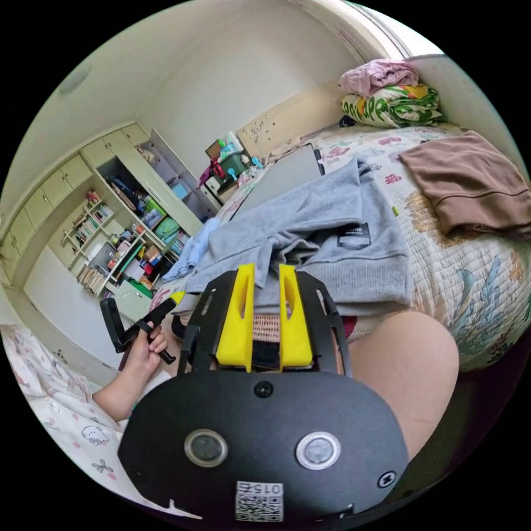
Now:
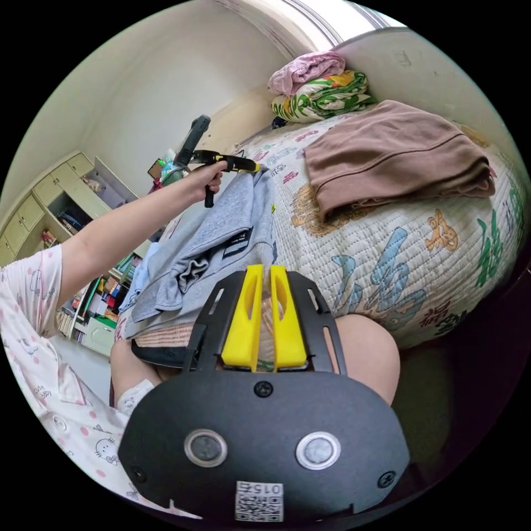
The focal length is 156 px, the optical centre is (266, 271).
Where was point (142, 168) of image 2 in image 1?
[200, 146]
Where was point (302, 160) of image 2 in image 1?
[401, 166]
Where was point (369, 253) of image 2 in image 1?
[480, 273]
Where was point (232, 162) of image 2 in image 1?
moved
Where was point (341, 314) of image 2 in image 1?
[455, 325]
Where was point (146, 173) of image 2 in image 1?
[203, 152]
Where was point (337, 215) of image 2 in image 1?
[456, 231]
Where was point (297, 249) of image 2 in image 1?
[427, 254]
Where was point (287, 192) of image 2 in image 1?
[396, 194]
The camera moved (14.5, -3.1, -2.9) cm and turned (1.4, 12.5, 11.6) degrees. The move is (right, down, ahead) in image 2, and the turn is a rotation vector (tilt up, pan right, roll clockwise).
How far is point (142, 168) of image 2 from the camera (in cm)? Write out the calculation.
Same point in image 1: (200, 146)
Lens distortion: too large to triangulate
Depth by eye ≈ 184.0 cm
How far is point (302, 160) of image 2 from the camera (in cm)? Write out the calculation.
Same point in image 1: (401, 166)
Lens distortion: too large to triangulate
Depth by eye ≈ 40.8 cm
